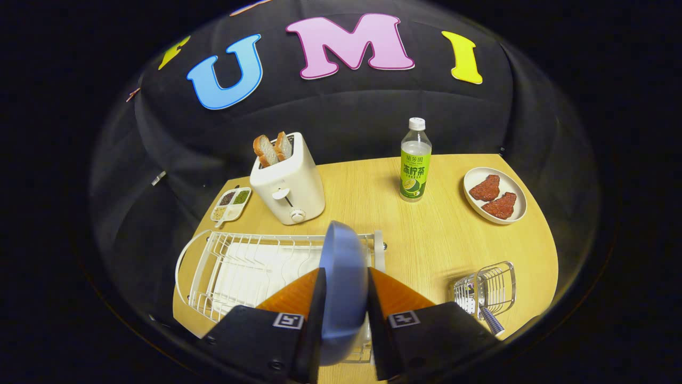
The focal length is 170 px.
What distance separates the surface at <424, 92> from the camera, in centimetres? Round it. roughly 41 cm
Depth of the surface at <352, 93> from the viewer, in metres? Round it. roughly 0.41 m
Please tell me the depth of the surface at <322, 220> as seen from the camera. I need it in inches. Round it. roughly 15 in
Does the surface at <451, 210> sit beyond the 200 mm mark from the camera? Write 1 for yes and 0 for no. 1
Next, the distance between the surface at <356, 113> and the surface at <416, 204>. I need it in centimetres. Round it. roughly 35 cm
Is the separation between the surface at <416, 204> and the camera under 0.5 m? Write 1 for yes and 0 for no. 1
